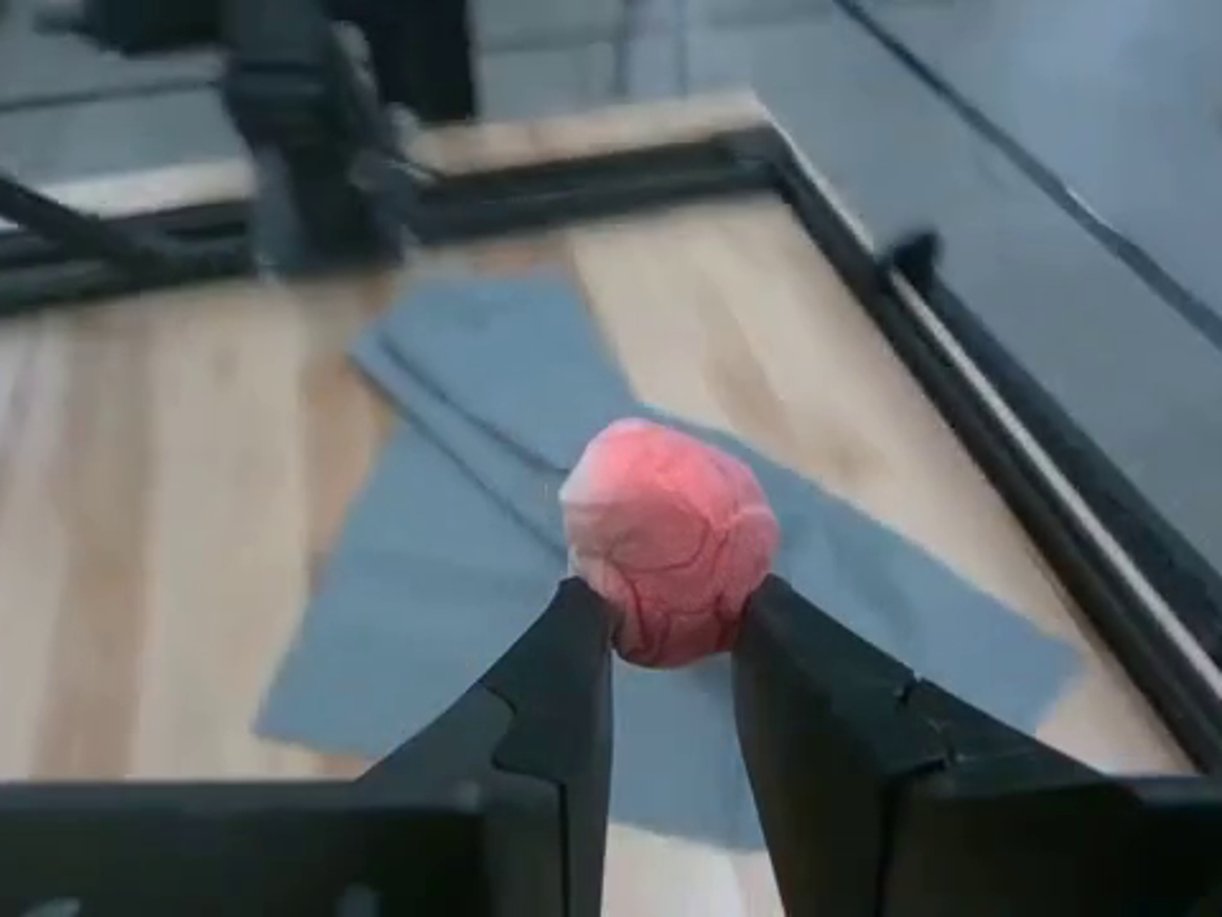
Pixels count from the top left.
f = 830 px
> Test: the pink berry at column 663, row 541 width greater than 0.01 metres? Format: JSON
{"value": true}
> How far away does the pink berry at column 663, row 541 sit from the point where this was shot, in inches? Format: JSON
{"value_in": 3.9}
